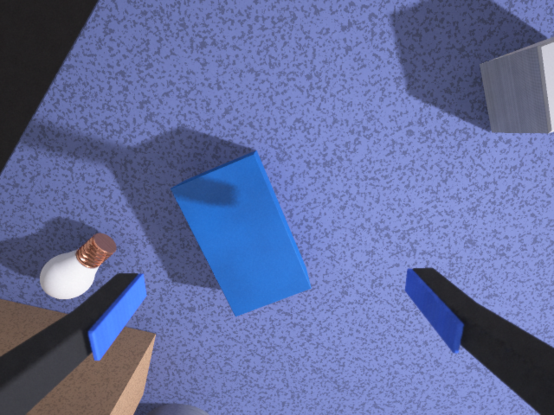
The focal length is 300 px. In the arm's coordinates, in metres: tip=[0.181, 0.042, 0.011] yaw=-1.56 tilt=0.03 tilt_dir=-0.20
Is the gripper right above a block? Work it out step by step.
Block: at (243, 233)
Where the gripper would land: (274, 238)
Error right in the picture ≈ -0.018 m
Error up in the picture ≈ 0.003 m
Picture right, in the arm's axes = (cos(yaw), sin(yaw)) = (cos(-1.56), sin(-1.56)) = (0.011, -1.000)
Picture up, in the arm's axes = (-sin(yaw), cos(yaw)) = (1.000, 0.011)
Move = error right × picture right + error up × picture up = -0.018 × (0.011, -1.000) + 0.003 × (1.000, 0.011) = (0.003, 0.018) m
Goal = tip + move = (0.181, 0.042) + (0.003, 0.018) = (0.184, 0.060) m
Distance to move = √(0.003² + 0.018²) = 0.018 m
Lined up (within 0.02 m)? 0.018 < 0.02, so yes
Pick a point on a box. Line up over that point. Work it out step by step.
Box: at (91, 379)
Where the gripper would land: (274, 238)
Error right in the picture ≈ -0.110 m
Error up in the picture ≈ -0.080 m
Picture right, in the arm's axes = (cos(yaw), sin(yaw)) = (cos(-1.56), sin(-1.56)) = (0.011, -1.000)
Picture up, in the arm's axes = (-sin(yaw), cos(yaw)) = (1.000, 0.011)
Move = error right × picture right + error up × picture up = -0.110 × (0.011, -1.000) + (-0.080) × (1.000, 0.011) = (-0.081, 0.109) m
Goal = tip + move = (0.181, 0.042) + (-0.081, 0.109) = (0.100, 0.151) m
Distance to move = √((-0.081)² + 0.109²) = 0.136 m
Lined up already (within 0.02 m)? 0.136 ≥ 0.02, so no
